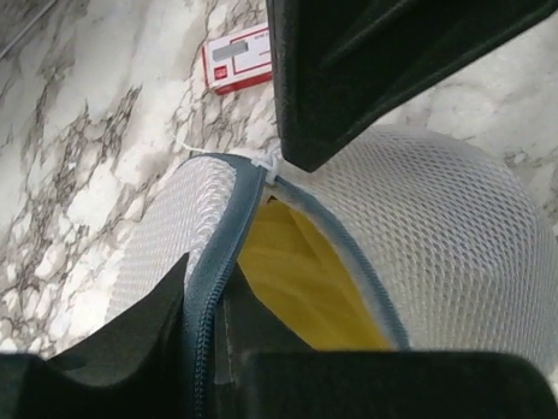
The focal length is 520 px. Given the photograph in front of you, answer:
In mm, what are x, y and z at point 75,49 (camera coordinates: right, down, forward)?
(-181, -141, 443)

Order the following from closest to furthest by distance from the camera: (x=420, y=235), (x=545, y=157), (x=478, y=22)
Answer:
(x=478, y=22) → (x=420, y=235) → (x=545, y=157)

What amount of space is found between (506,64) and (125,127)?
27.6 centimetres

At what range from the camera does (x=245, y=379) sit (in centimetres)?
3.4

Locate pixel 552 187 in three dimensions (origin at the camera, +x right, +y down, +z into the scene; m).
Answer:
(0.150, -0.012, 0.301)

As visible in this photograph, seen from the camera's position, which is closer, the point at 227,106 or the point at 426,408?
the point at 426,408

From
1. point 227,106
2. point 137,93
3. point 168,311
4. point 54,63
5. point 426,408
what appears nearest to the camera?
point 426,408

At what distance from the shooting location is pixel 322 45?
0.415ft

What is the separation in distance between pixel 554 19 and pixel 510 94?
0.157ft

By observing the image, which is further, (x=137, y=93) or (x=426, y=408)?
(x=137, y=93)

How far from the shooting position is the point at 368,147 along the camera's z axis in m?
0.188

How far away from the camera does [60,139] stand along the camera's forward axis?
438 mm

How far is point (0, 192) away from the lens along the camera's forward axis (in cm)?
45.8

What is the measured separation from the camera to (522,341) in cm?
18.8

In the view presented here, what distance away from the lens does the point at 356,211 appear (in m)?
0.172

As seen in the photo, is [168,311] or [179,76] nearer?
[168,311]

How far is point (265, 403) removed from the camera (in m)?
0.032

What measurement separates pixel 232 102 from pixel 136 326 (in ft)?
1.009

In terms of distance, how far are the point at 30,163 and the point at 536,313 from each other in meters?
0.413

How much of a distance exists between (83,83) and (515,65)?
0.330 meters

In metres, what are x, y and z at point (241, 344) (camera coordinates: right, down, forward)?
(-0.006, 0.021, 0.082)

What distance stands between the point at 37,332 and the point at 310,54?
1.283 feet

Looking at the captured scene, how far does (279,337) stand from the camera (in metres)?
0.086
